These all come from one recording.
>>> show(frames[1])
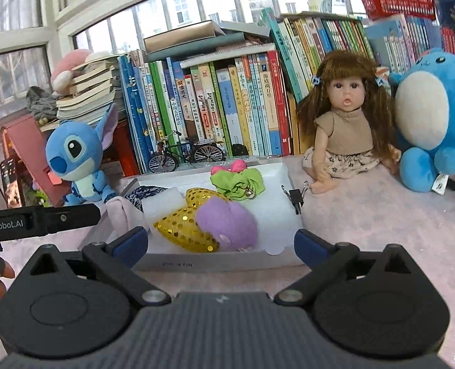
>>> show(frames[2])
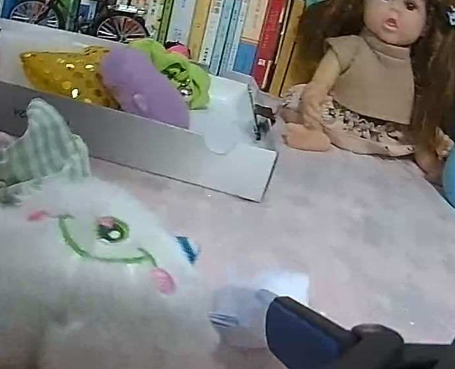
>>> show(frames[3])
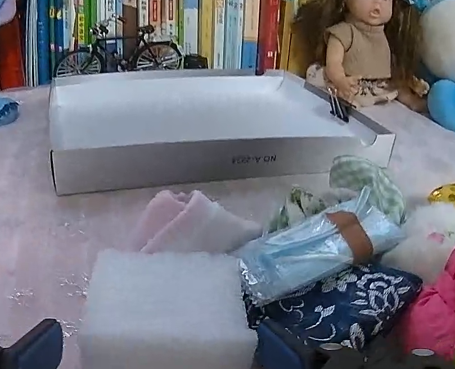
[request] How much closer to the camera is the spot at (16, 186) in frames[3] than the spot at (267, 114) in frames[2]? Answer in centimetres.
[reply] 8.5 cm
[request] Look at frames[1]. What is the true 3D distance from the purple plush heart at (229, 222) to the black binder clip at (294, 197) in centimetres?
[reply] 9.8 cm
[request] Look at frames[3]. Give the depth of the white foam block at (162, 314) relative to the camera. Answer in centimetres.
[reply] 14.1 cm
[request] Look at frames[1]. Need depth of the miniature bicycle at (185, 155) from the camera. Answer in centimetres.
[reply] 53.0 cm
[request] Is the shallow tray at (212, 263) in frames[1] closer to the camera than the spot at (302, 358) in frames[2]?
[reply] no
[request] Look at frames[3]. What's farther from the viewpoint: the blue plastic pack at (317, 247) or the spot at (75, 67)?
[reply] the spot at (75, 67)
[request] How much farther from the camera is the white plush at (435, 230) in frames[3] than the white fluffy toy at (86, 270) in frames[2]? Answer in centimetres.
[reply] 7.9 cm
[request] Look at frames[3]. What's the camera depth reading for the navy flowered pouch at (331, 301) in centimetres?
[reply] 17.1 cm
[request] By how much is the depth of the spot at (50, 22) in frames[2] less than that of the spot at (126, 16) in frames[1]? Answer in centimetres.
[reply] 9.5 cm
